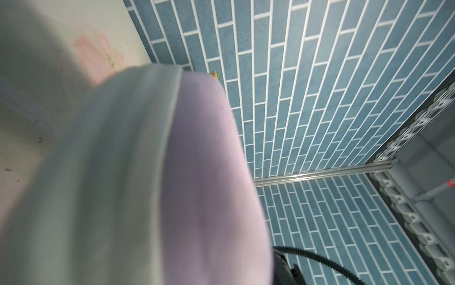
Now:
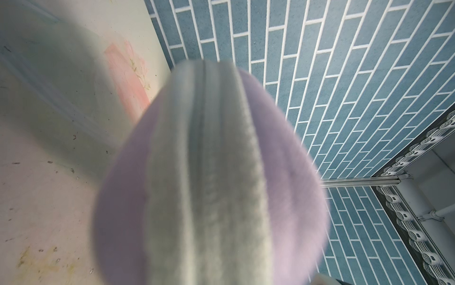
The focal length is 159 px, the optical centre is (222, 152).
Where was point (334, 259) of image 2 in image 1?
[334, 248]
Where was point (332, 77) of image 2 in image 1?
[321, 64]
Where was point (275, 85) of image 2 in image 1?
[264, 76]
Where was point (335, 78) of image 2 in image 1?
[324, 66]
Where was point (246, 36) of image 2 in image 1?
[231, 26]
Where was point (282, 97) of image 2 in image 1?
[272, 89]
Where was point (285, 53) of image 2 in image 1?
[272, 42]
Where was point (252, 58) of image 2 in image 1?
[239, 49]
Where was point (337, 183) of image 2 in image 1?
[331, 173]
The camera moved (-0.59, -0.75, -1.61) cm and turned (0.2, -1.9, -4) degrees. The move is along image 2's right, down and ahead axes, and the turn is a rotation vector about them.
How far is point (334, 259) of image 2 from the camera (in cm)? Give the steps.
Match in image 1: (334, 248)
Lens distortion: small, but non-square pixels can throw off triangulation
Depth: about 67.3 cm
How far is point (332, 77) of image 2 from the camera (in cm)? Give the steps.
Match in image 1: (321, 64)
Lens distortion: small, but non-square pixels can throw off triangulation
Depth: about 44.3 cm
